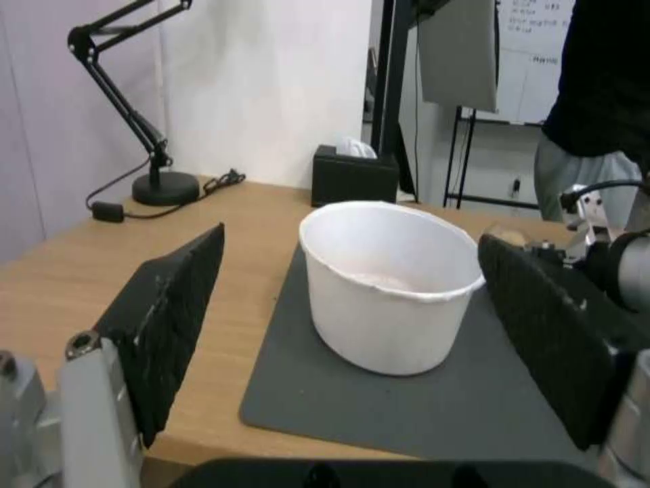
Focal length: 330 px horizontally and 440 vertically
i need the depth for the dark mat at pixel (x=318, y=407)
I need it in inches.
Around 12.7 inches
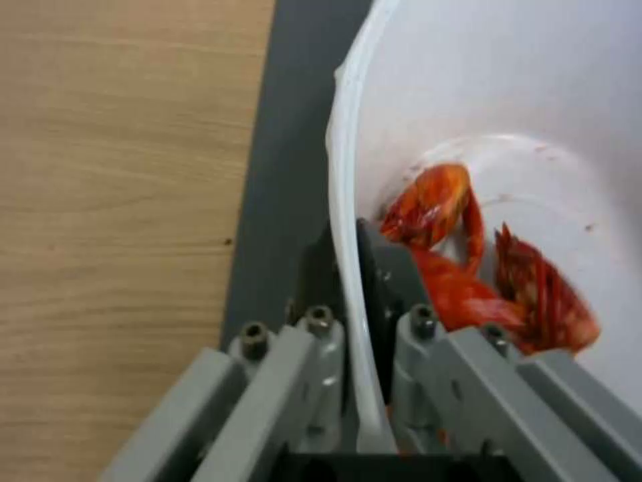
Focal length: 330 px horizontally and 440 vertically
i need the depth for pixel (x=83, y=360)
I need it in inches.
Around 6.3 inches
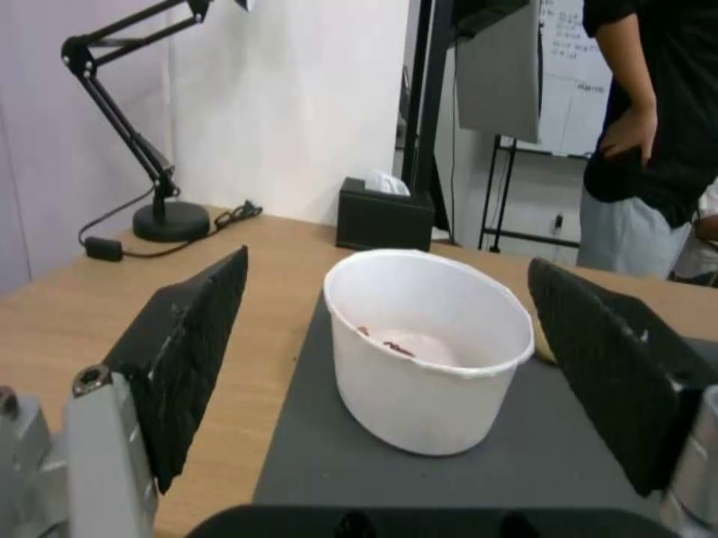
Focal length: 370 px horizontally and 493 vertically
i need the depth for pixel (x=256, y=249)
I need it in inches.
Around 27.5 inches
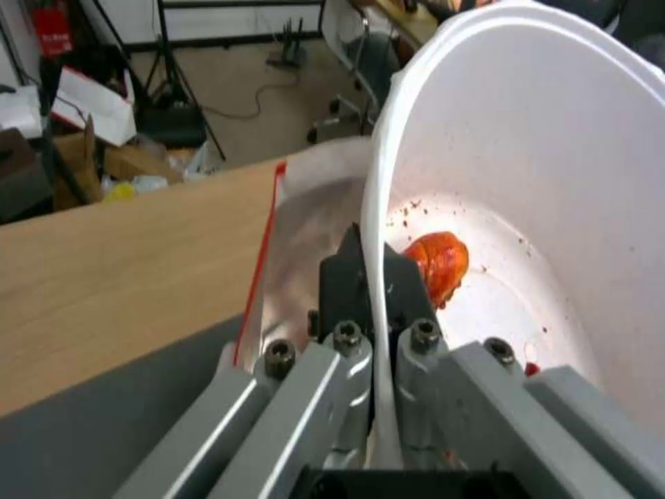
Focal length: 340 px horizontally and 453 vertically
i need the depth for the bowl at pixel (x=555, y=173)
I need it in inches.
Around 8.7 inches
